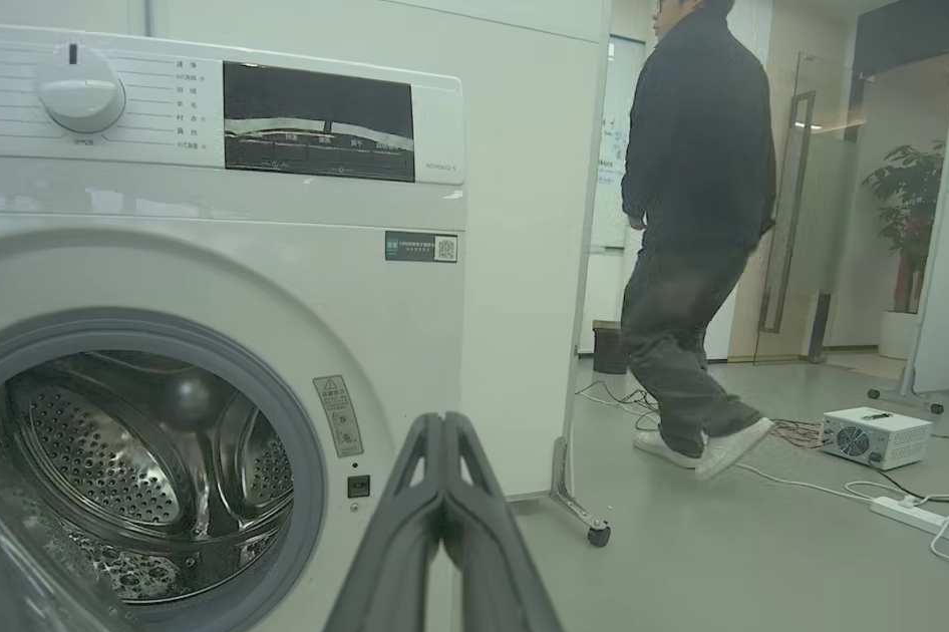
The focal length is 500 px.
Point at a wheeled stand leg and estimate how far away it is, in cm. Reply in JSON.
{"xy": [561, 490], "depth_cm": 135.6}
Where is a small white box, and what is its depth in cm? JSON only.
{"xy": [877, 437], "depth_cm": 175.8}
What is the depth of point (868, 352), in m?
3.865
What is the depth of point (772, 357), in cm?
375.1
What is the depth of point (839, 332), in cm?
383.2
